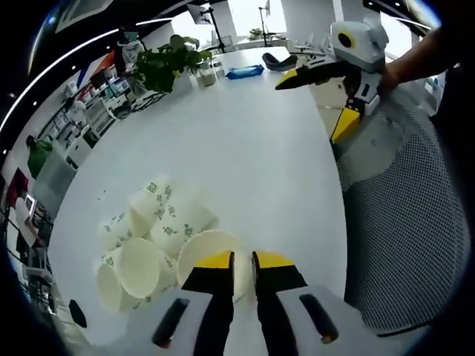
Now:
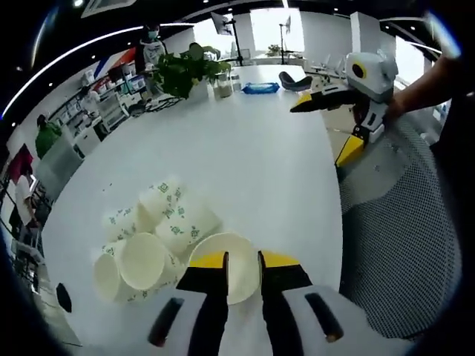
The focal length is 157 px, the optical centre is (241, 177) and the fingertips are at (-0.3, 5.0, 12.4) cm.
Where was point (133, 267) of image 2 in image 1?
[130, 275]
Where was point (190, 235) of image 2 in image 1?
[184, 234]
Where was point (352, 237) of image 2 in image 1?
[355, 218]
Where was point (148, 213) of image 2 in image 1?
[141, 217]
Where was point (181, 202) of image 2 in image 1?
[171, 200]
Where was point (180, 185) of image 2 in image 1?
[170, 183]
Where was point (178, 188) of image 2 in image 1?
[168, 186]
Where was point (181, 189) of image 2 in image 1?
[171, 186]
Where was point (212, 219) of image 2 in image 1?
[205, 214]
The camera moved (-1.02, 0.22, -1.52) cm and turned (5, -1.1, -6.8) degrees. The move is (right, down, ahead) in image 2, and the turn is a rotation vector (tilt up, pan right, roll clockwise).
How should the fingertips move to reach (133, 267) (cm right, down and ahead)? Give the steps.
In image 1: (130, 275)
Lens distortion: too large to triangulate
Estimated depth ≈ 12.8 cm
Right of the camera ≈ -12.5 cm
Down from the camera ≈ 10.5 cm
Offset = (right, down, depth) - fingertips = (-12.5, 10.5, 12.8) - (-0.3, 5.0, 12.4) = (-12.2, 5.5, 0.4) cm
Is that point where the fingertips would close? no
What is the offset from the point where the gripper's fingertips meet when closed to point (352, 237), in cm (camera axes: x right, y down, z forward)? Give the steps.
In image 1: (355, 218)
Lens distortion: too large to triangulate
Estimated depth ≈ 19.9 cm
Right of the camera ≈ 18.5 cm
Down from the camera ≈ 10.0 cm
Offset = (right, down, depth) - fingertips = (18.5, 10.0, 19.9) - (-0.3, 5.0, 12.4) = (18.8, 5.0, 7.5) cm
Is that point where the fingertips would close? no
